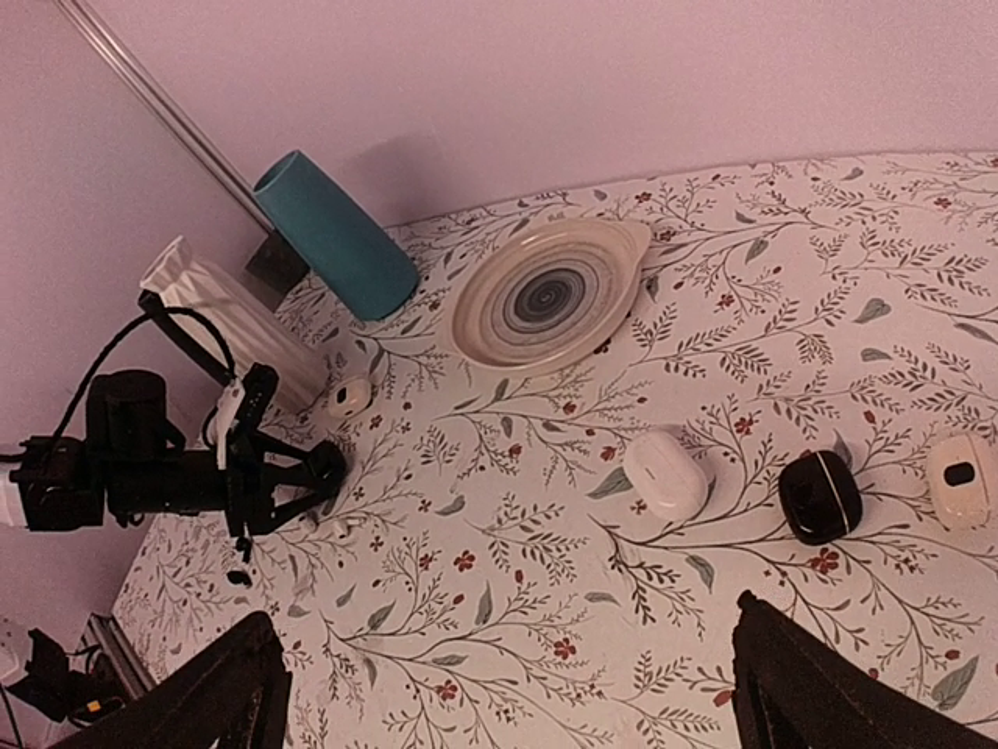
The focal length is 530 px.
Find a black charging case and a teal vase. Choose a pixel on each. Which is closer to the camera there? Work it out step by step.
Black charging case: at (819, 492), depth ≈ 25.2 cm
Teal vase: at (340, 242), depth ≈ 54.9 cm
Comparison: 25.2 < 54.9
Closer to the camera: black charging case
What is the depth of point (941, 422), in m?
0.247
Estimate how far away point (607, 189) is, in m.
0.559
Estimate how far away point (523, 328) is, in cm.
47.4
